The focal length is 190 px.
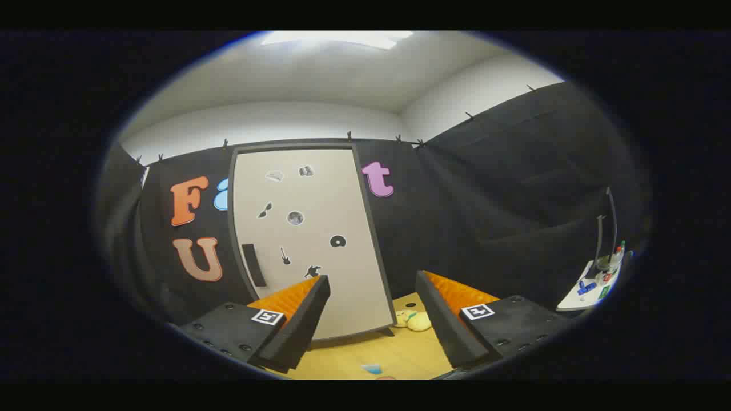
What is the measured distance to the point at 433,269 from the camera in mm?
1196

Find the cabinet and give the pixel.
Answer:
[311, 240]

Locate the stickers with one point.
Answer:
(295, 217)

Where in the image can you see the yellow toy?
(417,321)
